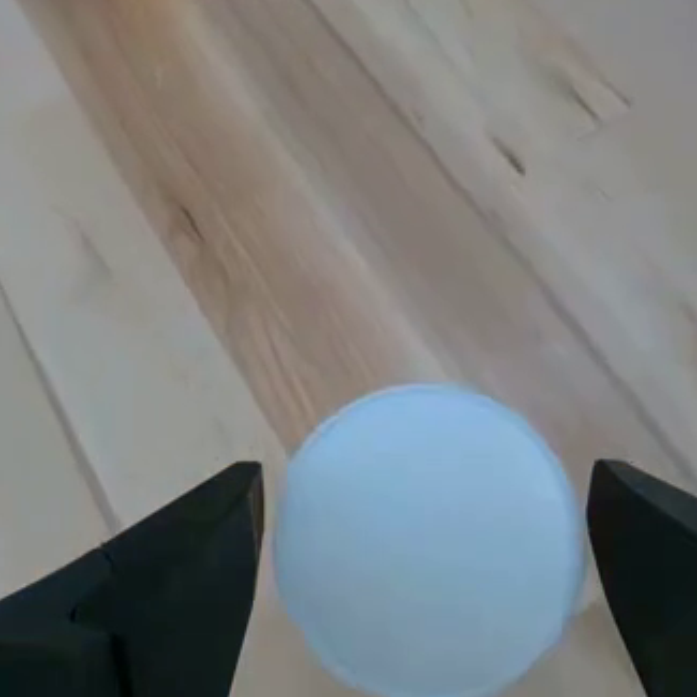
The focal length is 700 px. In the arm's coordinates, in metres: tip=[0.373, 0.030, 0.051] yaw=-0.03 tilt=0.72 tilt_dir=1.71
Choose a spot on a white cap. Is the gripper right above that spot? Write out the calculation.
White cap: at (429, 532)
Going straight down, the gripper lands at: (430, 490)
Gap right in the picture ≈ 0.001 m
Gap up in the picture ≈ -0.008 m
Picture right, in the arm's axes = (cos(yaw), sin(yaw)) = (cos(-0.03), sin(-0.03)) = (1.000, -0.030)
Picture up, in the arm's axes = (-sin(yaw), cos(yaw)) = (0.030, 1.000)
Move = gap right × picture right + gap up × picture up = 0.001 × (1.000, -0.030) + (-0.008) × (0.030, 1.000) = (0.001, -0.008) m
New position = tip + move = (0.373, 0.030) + (0.001, -0.008) = (0.374, 0.022) m
Distance to move = √(0.001² + (-0.008)²) = 0.008 m
Lined up (within 0.02 m)? 0.008 < 0.02, so yes
